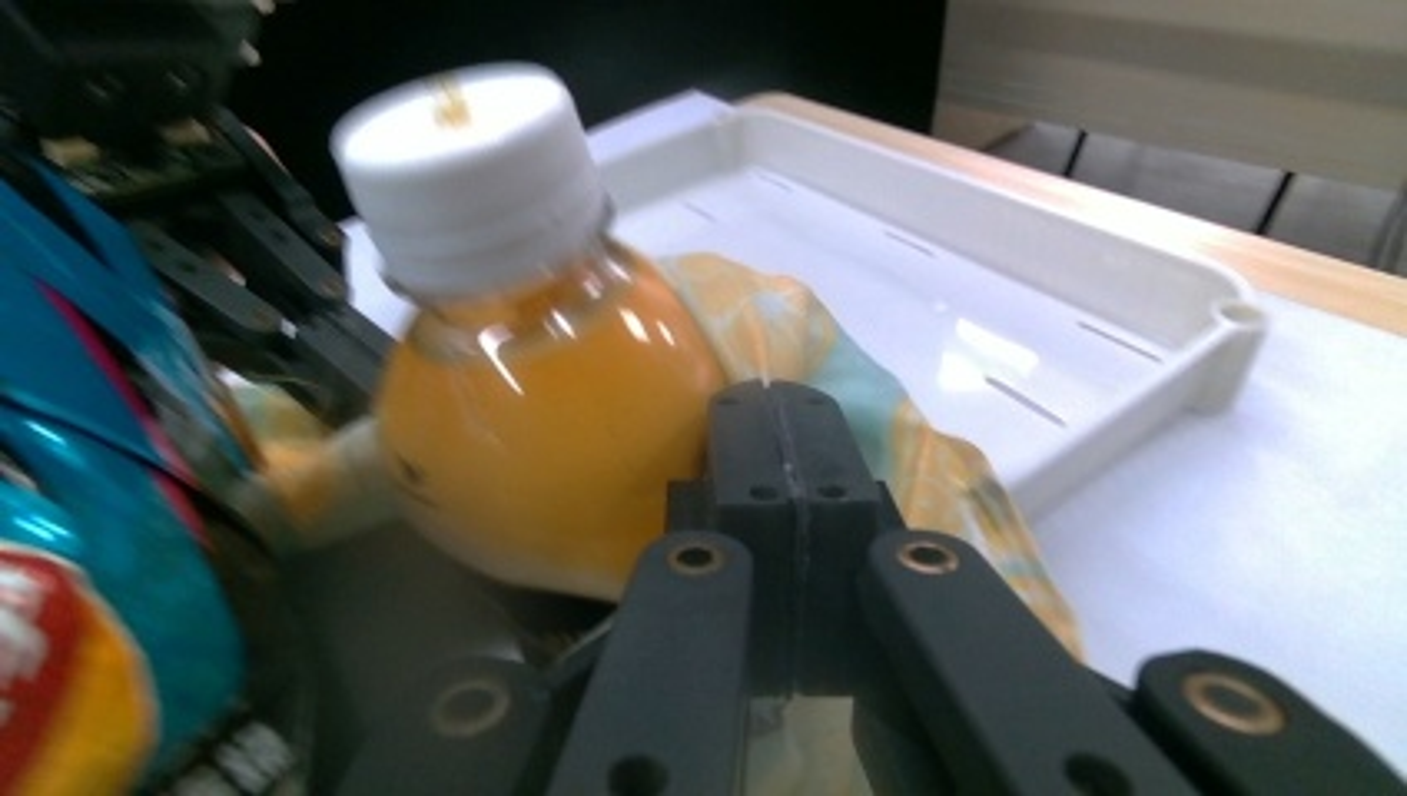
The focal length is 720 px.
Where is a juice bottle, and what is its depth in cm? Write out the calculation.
Pixel: (555, 376)
Endpoints: (394, 356), (686, 311)
Size in pixels = √((686 − 394)² + (356 − 311)²) = 295 px
Real size ≈ 3.8 cm
Depth = focal length × real size / size in pixels = 720 × 3.8 / 295 = 9.3 cm
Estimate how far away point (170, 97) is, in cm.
17.7
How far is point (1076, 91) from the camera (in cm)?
140.4
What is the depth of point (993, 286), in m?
0.326
